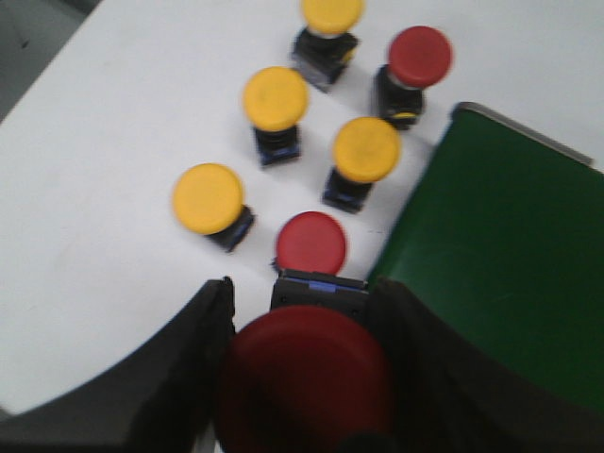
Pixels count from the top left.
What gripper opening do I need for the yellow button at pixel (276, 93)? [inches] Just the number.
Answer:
1.4
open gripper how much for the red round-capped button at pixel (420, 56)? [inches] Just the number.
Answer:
1.4
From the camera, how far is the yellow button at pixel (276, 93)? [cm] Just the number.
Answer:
25.7
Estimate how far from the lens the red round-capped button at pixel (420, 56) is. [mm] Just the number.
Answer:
265
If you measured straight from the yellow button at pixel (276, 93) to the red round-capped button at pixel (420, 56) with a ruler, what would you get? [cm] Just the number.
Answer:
8.5
